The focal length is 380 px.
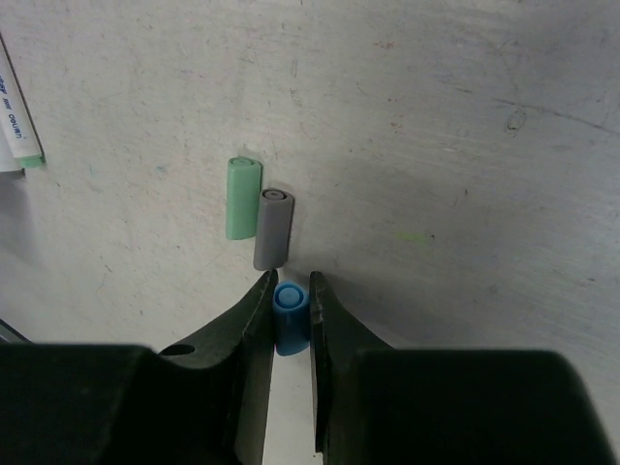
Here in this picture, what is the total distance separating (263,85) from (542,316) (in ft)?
0.375

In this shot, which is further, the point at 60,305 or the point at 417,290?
the point at 60,305

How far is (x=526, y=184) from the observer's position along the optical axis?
100 millimetres

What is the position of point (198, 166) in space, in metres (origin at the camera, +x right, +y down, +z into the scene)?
(-0.047, -0.030, 0.158)

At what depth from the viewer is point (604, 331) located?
10.5 cm

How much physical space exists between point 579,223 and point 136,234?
0.193m

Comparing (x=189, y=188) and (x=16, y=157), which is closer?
(x=189, y=188)

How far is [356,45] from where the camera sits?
0.107 m

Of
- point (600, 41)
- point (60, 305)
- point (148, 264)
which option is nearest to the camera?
point (600, 41)

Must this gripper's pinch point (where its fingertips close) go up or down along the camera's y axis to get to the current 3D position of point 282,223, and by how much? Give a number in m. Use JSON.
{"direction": "up", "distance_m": 0.022}

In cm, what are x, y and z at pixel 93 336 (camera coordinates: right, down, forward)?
(-16.4, 7.4, 28.4)

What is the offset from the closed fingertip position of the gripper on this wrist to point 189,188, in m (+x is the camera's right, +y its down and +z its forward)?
(-0.047, -0.038, 0.016)

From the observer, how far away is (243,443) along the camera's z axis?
0.074 m

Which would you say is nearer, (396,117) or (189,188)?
(396,117)

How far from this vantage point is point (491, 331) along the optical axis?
0.122 meters

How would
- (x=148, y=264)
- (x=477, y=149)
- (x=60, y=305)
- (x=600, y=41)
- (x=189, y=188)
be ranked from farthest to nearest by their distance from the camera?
(x=60, y=305), (x=148, y=264), (x=189, y=188), (x=477, y=149), (x=600, y=41)

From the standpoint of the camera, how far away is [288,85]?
0.403 feet

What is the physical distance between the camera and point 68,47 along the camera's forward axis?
0.169 metres

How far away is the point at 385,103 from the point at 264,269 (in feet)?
0.249

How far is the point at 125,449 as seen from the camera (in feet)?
0.109

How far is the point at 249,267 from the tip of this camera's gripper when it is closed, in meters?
0.027

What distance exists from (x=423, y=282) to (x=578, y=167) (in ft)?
0.180

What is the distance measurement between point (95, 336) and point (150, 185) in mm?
167

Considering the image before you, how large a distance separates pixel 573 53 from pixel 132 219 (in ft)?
0.629

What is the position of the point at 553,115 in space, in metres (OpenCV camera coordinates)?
(0.059, -0.030, 0.091)

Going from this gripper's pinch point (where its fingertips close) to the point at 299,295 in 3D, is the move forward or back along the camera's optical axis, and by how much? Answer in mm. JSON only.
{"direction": "back", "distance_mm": 20}

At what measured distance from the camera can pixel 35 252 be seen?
276mm
